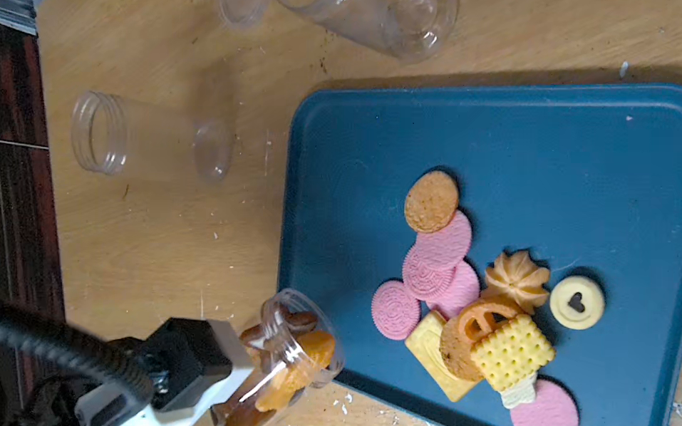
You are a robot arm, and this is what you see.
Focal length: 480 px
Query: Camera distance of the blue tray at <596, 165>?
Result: 28.2 cm.
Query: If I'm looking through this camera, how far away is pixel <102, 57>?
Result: 64.5 cm.
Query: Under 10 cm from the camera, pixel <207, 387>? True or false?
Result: False.
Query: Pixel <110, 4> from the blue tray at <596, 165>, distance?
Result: 59.5 cm.
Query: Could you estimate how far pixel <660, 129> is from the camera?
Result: 26.3 cm.
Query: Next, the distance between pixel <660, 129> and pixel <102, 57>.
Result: 62.3 cm.
